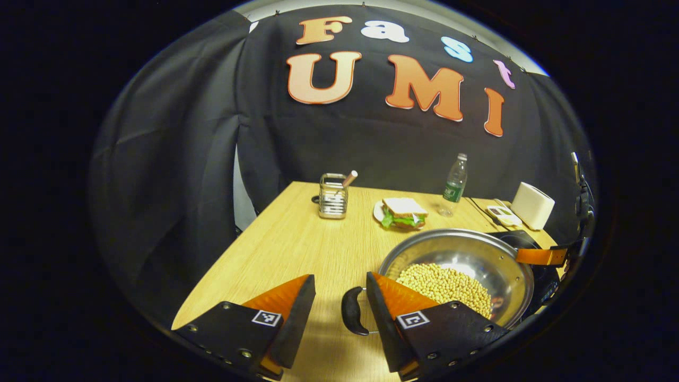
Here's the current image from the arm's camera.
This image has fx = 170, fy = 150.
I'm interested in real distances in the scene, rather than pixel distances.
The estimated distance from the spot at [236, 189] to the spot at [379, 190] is 65 cm.
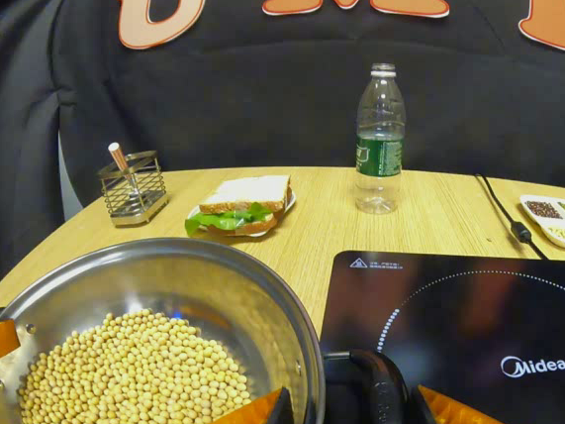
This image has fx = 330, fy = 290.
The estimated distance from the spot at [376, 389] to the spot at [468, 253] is 26 cm.
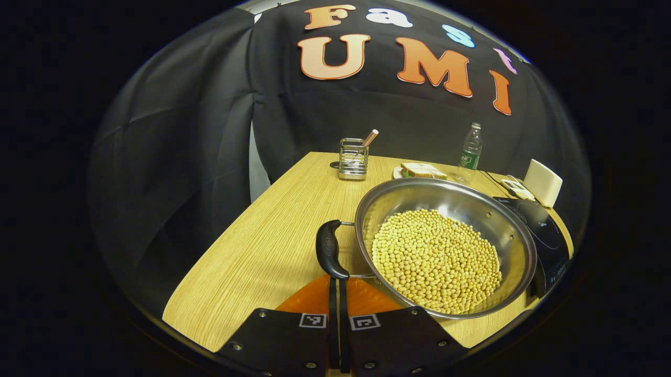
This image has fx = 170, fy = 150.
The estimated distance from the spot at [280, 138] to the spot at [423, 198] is 73 cm.
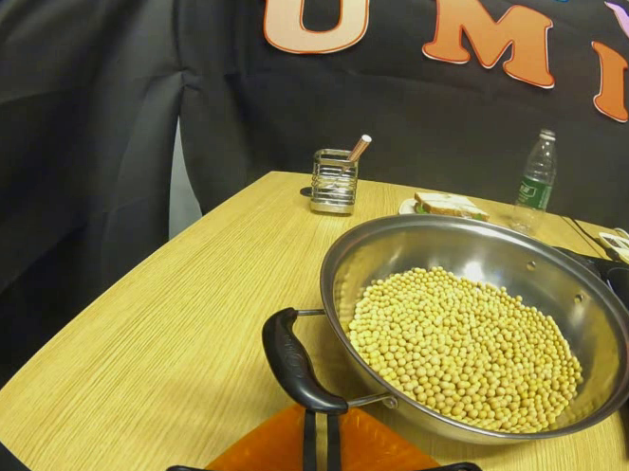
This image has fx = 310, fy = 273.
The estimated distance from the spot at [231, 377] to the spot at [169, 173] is 72 cm.
